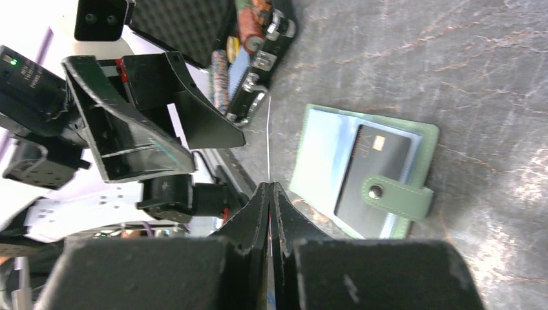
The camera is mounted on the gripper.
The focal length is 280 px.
- After spinning the image half a turn, is the card holder @ 404,199 on the right-hand side?
- No.
- If the photo were rotated 360 degrees, which side would the grey credit card @ 381,150 end up on, left or right?
- Right.
